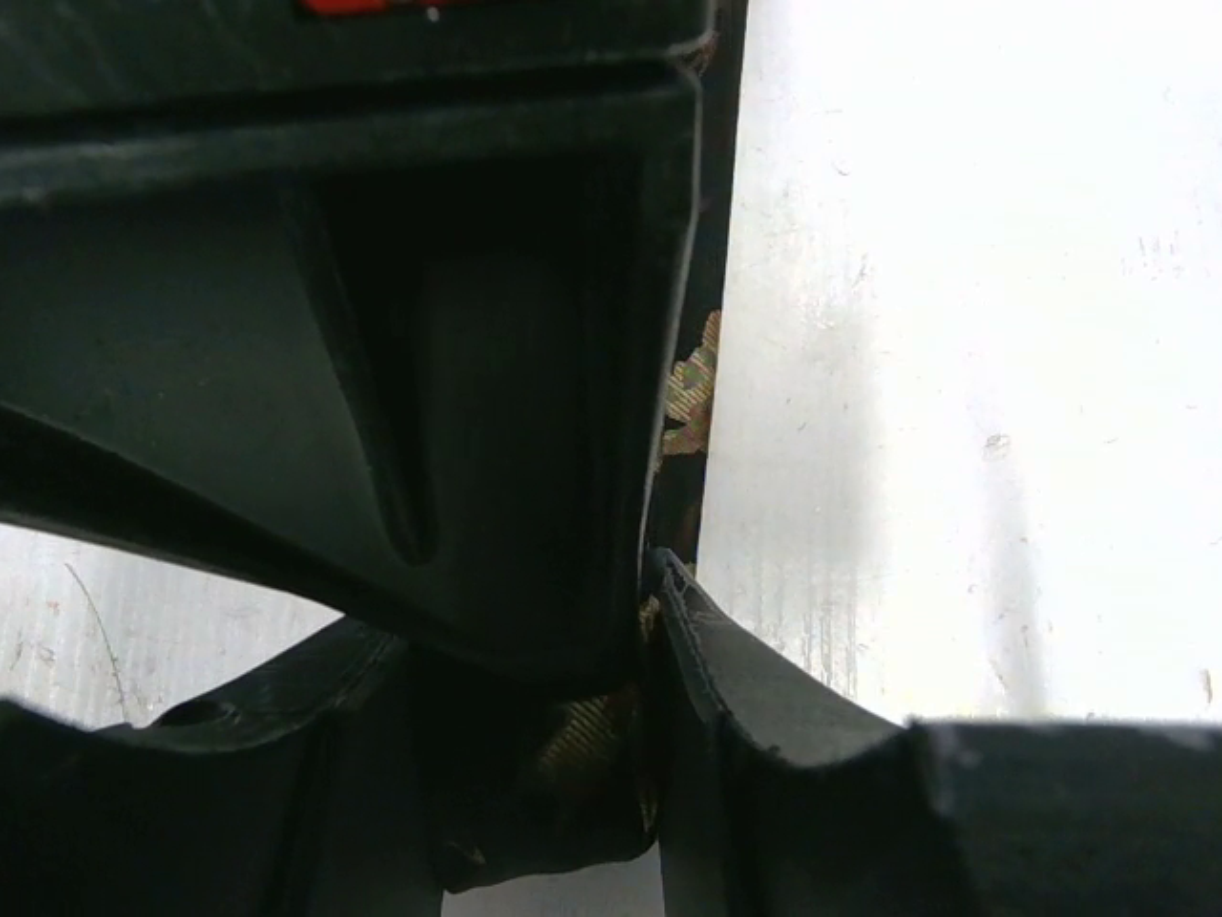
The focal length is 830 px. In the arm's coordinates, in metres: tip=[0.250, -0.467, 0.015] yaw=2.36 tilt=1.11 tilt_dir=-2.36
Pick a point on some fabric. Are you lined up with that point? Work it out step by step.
Fabric: pixel (598, 734)
Going straight down, the gripper lands at: (558, 562)
Offset right in the image ≈ 0.007 m
Offset up in the image ≈ -0.027 m
Image right, in the arm's axes = (cos(yaw), sin(yaw)) = (cos(2.36), sin(2.36)) = (-0.710, 0.704)
Image up, in the arm's axes = (-sin(yaw), cos(yaw)) = (-0.704, -0.710)
Move = offset right × image right + offset up × image up = 0.007 × (-0.710, 0.704) + (-0.027) × (-0.704, -0.710) = (0.014, 0.024) m
Target = tip + move = (0.250, -0.467) + (0.014, 0.024) = (0.264, -0.443) m
Distance to move = √(0.014² + 0.024²) = 0.028 m
Lined up (within 0.02 m)? 0.028 ≥ 0.02, so no
